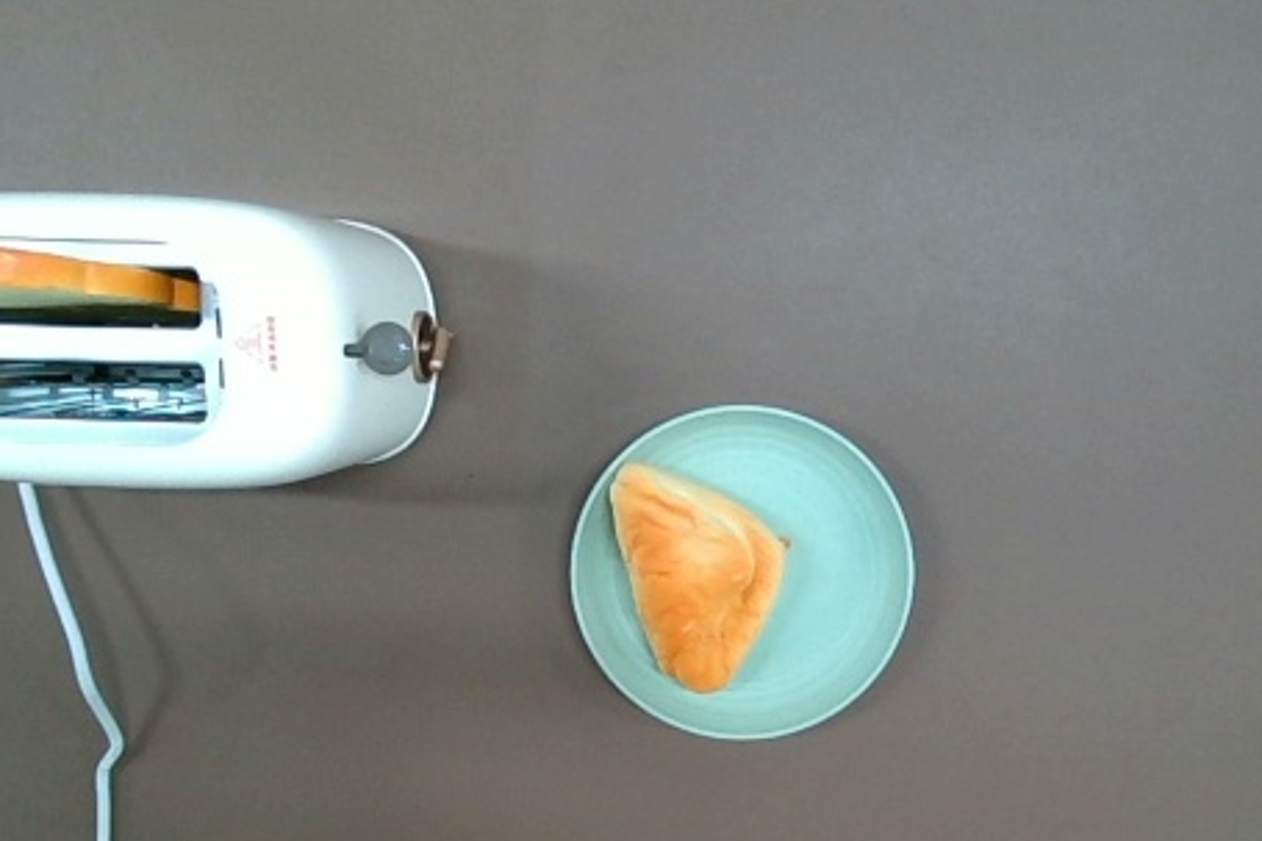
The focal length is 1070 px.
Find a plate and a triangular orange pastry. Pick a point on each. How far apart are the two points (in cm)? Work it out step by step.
Plate: at (789, 467), depth ≈ 62.2 cm
Triangular orange pastry: at (708, 567), depth ≈ 59.3 cm
Difference in the image plane ≈ 7.4 cm
Depth difference = 62.2 − 59.3 = 2.9 cm
Straight-line distance = √(difference in the image plane² + depth difference²) = √(7.4² + 2.9²) = 7.9 cm
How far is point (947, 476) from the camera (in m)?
0.627
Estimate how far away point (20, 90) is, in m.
0.603
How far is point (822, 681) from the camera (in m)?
0.640
